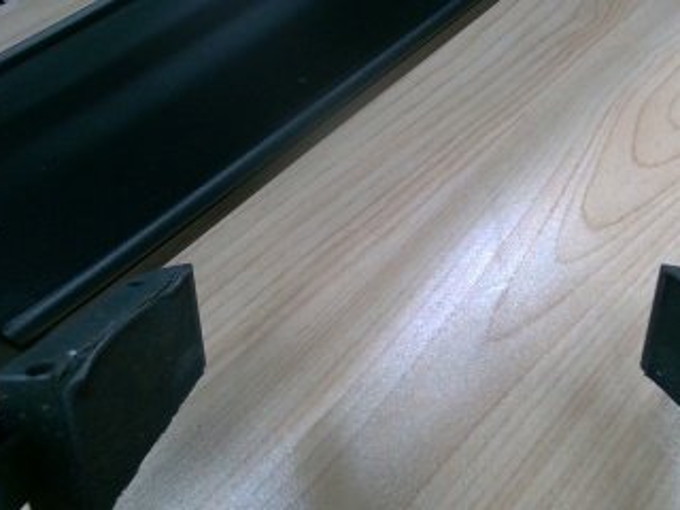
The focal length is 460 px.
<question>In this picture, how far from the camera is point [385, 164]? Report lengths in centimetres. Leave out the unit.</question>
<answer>18.6</answer>
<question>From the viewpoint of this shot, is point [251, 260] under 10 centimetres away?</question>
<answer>no</answer>
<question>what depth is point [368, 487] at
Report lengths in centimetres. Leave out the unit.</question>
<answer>11.6</answer>
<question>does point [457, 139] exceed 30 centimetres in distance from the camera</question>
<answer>no</answer>
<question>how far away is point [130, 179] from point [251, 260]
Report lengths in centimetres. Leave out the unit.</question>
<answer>7.4</answer>
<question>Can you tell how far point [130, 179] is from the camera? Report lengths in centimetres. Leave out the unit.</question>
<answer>20.4</answer>
